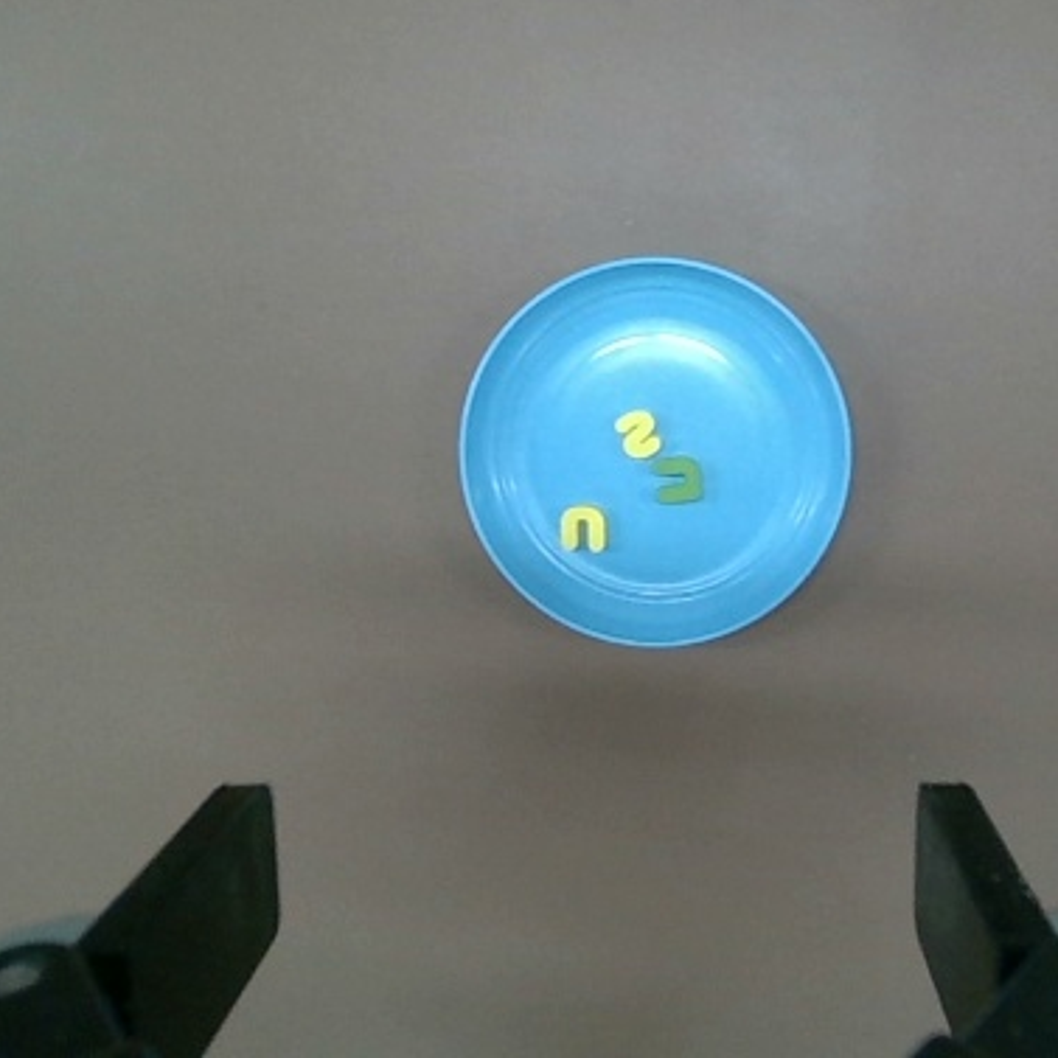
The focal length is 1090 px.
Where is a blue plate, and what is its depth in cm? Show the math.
Pixel: (655, 433)
Opposite edges: (461, 451), (848, 451)
Apparent size = 848 - 461 = 387 px
Physical size ≈ 19.6 cm
Distance from the camera = focal length * physical size / apparent size = 1090 * 19.6 / 387 = 55.2 cm
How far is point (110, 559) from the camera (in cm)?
59.1
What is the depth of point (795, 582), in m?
0.55
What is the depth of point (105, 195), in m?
0.58
